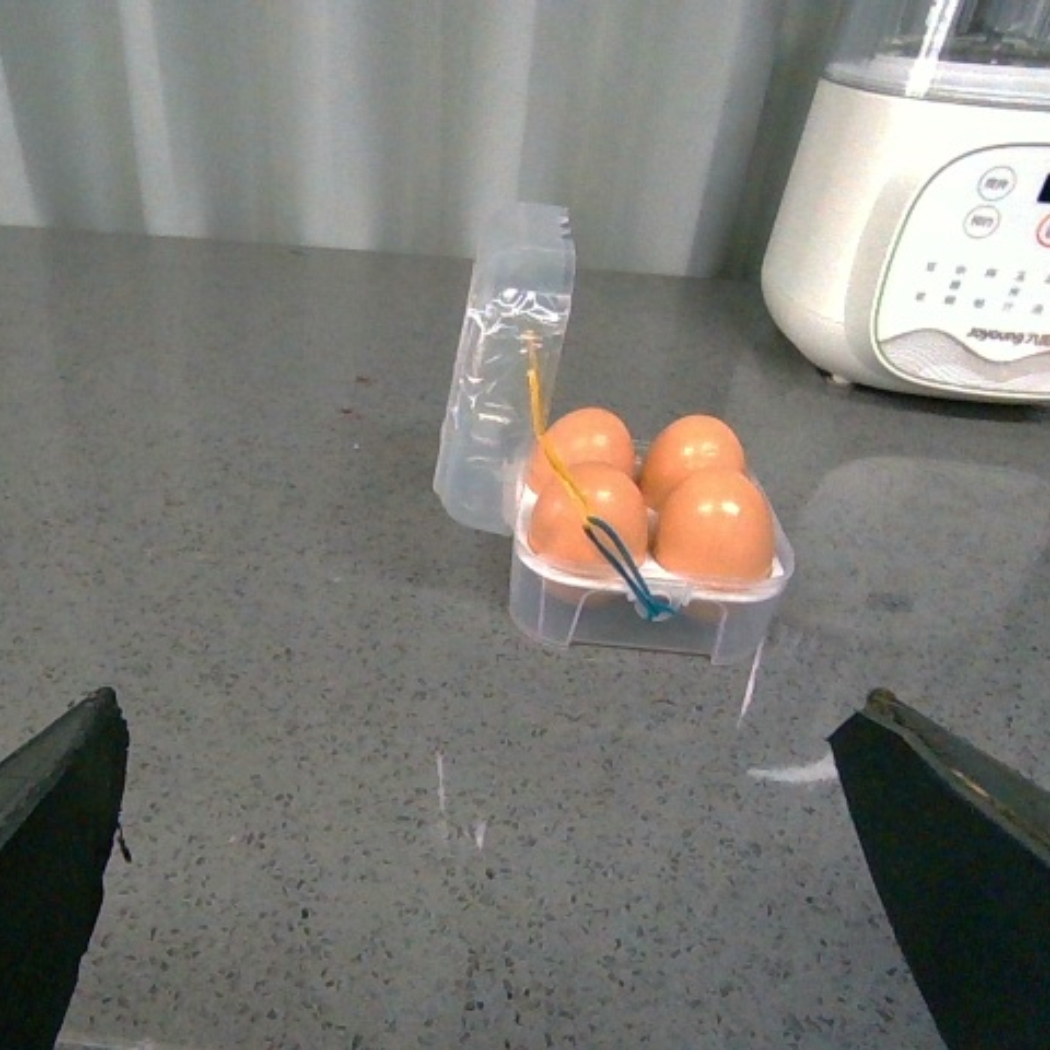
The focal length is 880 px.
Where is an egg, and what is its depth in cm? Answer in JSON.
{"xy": [718, 519], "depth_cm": 29.7}
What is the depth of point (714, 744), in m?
0.280
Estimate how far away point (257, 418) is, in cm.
46.7
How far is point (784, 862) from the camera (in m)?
0.242
